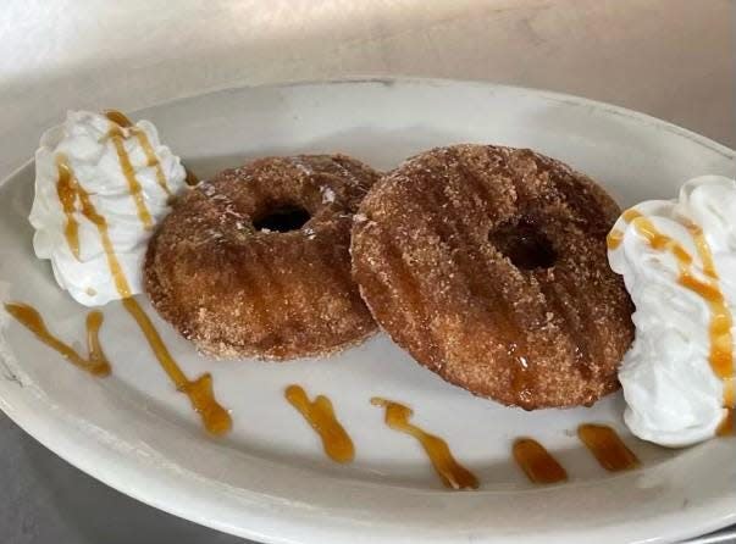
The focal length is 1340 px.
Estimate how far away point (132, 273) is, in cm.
37.4
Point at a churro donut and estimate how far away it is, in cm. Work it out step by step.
Pixel: (496, 275)
Edge pixels: (378, 182), (618, 384)
Size in pixels = √((618 - 378)² + (384 - 182)²) = 314 px
Real size ≈ 8.0 cm
Depth = focal length · real size / size in pixels = 1340 · 8.0 / 314 = 34.1 cm
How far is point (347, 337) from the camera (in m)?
0.356
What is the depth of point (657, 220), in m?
0.337
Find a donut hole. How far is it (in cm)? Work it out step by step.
Pixel: (524, 244)
Edge pixels: (493, 229), (554, 261)
Size in pixels = √((554 - 493)² + (261 - 229)²) = 69 px
Real size ≈ 1.9 cm
Depth = focal length · real size / size in pixels = 1340 · 1.9 / 69 = 36.9 cm
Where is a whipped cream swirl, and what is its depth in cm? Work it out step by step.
Pixel: (108, 192)
Edge pixels: (81, 301), (115, 123)
Size in pixels = √((115 - 81)² + (301 - 123)²) = 181 px
Real size ≈ 5.1 cm
Depth = focal length · real size / size in pixels = 1340 · 5.1 / 181 = 37.8 cm
